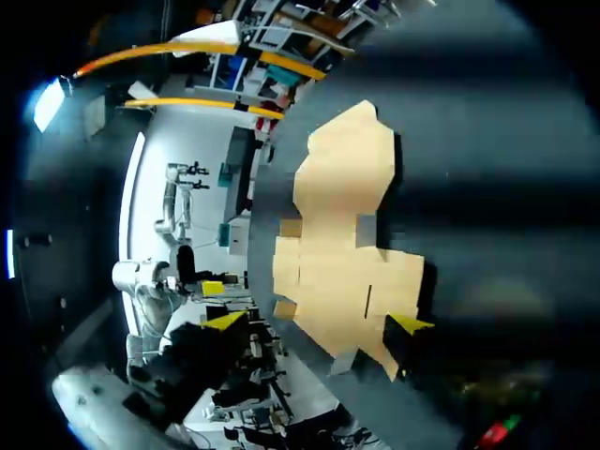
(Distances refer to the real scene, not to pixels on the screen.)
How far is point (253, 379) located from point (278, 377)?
24.59 inches

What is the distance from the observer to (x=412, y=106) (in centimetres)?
17.8

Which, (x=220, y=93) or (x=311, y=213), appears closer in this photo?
(x=311, y=213)

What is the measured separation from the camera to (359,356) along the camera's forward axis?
23.5 centimetres

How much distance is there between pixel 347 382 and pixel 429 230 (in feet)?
0.83

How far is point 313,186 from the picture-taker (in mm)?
366

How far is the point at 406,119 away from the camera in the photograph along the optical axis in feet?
0.62

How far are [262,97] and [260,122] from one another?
482 millimetres

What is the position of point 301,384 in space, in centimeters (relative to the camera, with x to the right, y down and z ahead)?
(-15.1, 175.2, 192.6)

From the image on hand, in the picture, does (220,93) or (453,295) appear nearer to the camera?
(453,295)

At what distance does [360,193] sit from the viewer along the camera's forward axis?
0.842 ft

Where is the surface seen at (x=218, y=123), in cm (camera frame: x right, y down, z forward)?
(-163.6, -203.1, 265.4)

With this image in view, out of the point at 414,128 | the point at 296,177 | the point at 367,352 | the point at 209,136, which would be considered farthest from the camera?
the point at 209,136

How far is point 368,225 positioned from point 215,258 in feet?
10.15

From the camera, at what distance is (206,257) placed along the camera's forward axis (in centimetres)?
276.6

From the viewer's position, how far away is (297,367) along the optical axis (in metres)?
2.02

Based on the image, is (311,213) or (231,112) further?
(231,112)

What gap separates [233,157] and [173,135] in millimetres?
2352

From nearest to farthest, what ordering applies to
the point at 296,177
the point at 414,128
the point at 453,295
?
the point at 453,295
the point at 414,128
the point at 296,177

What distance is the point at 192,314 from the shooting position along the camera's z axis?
2751 mm

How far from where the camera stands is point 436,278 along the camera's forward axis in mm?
160

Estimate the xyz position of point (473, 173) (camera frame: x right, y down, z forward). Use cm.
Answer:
(14.5, -6.1, 12.6)

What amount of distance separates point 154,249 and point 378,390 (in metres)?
3.38
